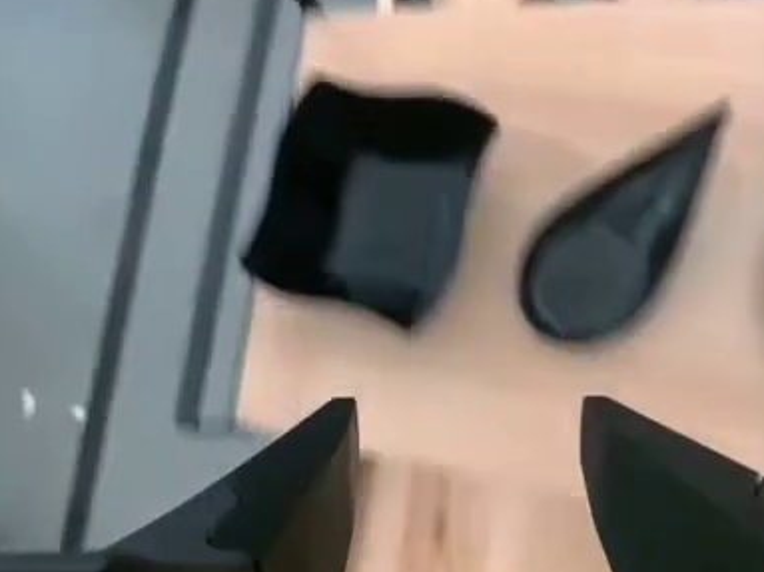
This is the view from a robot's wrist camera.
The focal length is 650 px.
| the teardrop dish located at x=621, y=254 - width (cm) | 3.7 |
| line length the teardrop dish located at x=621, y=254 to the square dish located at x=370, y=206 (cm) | 9.9 |
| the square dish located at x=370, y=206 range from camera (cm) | 26.2 |
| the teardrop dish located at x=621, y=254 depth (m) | 0.232 |
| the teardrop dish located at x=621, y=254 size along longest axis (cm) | 9.6 |
